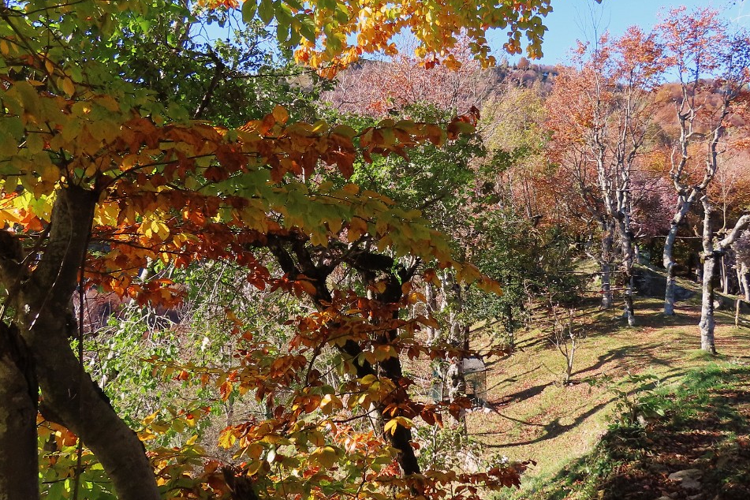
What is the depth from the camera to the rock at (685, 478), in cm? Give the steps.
Opposite edges: (668, 477), (702, 477)
True span across the view ≈ 30.0 cm
Apparent span = 702 - 668 = 34 px
Focal length ≈ 560 px
Distance from the camera = focal length * true span / apparent span = 560 * 30.0 / 34 = 494.1 cm
